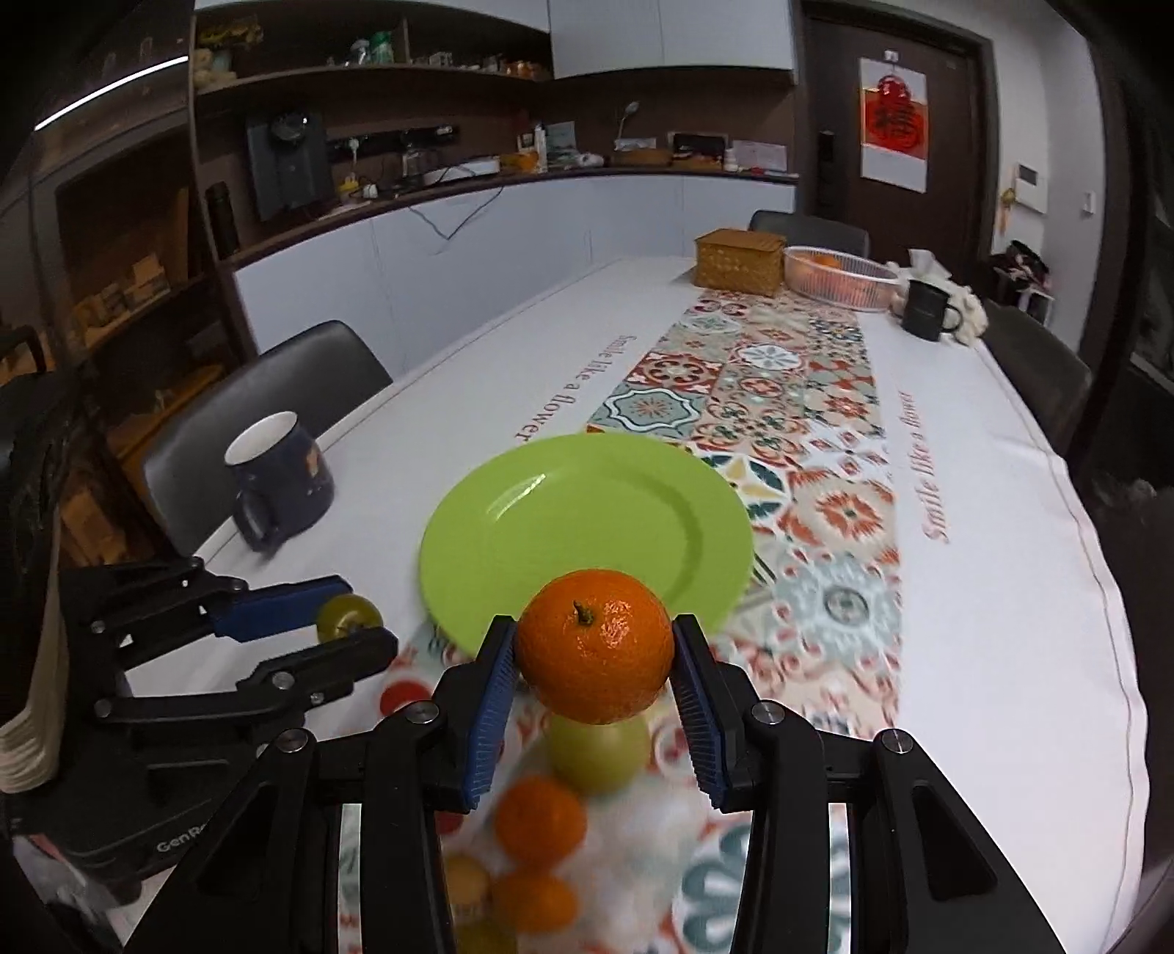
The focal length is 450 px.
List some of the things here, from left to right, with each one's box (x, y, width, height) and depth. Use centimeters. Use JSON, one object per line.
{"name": "black mug", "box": [225, 411, 110, 142], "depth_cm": 31.1}
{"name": "green plate", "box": [420, 434, 333, 220], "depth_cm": 32.7}
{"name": "green apple", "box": [546, 713, 104, 82], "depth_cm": 17.0}
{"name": "woven brown basket", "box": [693, 229, 92, 67], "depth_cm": 72.0}
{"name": "black chair", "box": [749, 210, 121, 48], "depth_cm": 102.3}
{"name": "clear plastic basket", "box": [784, 246, 115, 66], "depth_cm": 67.3}
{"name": "black mug", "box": [901, 280, 61, 62], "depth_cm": 58.0}

